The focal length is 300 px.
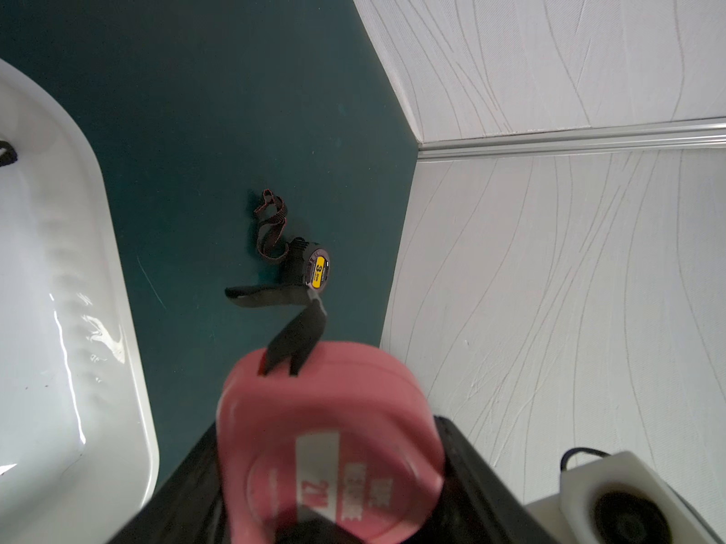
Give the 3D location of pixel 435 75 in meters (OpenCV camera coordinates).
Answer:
(0.120, -0.313, 0.523)

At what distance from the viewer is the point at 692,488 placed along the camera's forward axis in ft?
1.583

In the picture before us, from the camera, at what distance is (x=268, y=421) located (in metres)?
0.065

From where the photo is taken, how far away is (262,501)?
2.72 inches

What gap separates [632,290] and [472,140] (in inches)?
14.72

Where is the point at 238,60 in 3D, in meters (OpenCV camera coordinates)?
(-0.108, -0.172, 0.250)

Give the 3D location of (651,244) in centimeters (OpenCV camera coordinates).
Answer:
(47.0, -4.4, 55.0)

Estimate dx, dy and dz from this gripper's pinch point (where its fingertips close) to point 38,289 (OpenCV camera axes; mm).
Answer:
(-177, -38, 61)

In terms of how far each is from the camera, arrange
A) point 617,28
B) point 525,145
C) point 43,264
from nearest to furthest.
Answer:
point 43,264 < point 617,28 < point 525,145

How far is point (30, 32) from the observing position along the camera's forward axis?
14.1cm

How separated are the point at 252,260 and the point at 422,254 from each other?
42.9cm

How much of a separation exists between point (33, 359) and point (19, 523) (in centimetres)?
8.6

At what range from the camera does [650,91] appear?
1.658 feet

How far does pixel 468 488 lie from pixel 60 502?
24.1cm

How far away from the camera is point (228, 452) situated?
0.066 metres

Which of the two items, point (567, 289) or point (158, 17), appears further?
point (567, 289)

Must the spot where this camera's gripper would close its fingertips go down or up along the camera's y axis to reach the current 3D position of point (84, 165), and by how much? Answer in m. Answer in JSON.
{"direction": "up", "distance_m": 0.093}

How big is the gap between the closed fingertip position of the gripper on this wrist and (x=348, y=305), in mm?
379

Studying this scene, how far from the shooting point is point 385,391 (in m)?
0.071

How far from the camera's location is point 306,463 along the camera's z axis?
68mm

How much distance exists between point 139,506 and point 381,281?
453mm

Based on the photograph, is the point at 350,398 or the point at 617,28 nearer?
the point at 350,398

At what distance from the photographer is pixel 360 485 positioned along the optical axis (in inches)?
2.81

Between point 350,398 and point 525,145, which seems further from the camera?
point 525,145

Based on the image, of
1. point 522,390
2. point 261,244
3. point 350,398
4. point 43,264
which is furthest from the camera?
point 522,390

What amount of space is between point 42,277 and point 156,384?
0.107 m

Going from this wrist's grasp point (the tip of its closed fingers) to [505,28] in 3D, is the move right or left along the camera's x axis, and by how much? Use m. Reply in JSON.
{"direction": "right", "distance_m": 0.206}
